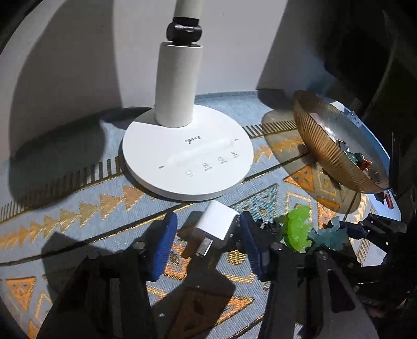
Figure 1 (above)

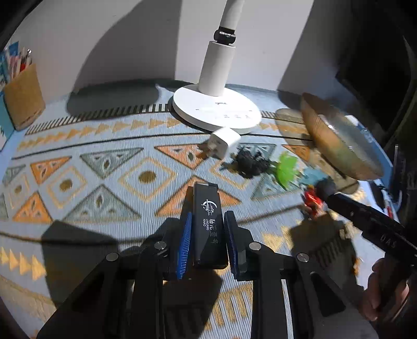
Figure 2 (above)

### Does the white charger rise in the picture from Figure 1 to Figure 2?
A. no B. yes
B.

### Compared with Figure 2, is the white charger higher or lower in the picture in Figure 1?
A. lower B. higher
A.

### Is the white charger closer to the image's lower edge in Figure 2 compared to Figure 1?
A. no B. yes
A.

